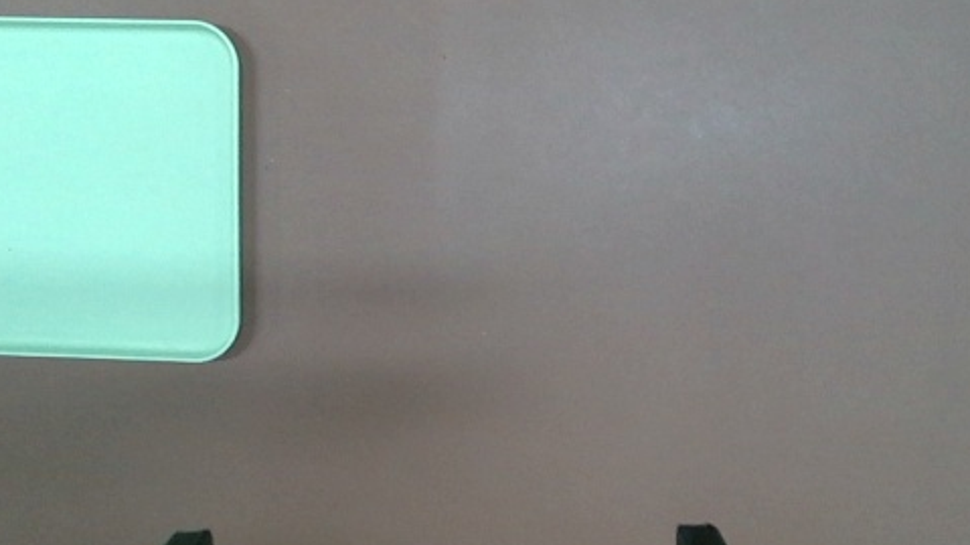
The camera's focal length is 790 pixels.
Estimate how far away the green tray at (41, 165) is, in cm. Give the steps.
Physical size ≈ 26.7 cm
Edges: (39, 355), (45, 21)
Size in pixels = √((45 - 39)² + (355 - 21)²) = 334 px
Distance from the camera = focal length × physical size / size in pixels = 790 × 26.7 / 334 = 63.2 cm
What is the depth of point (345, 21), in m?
0.600
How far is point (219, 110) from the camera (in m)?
0.608
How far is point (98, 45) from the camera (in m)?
0.607
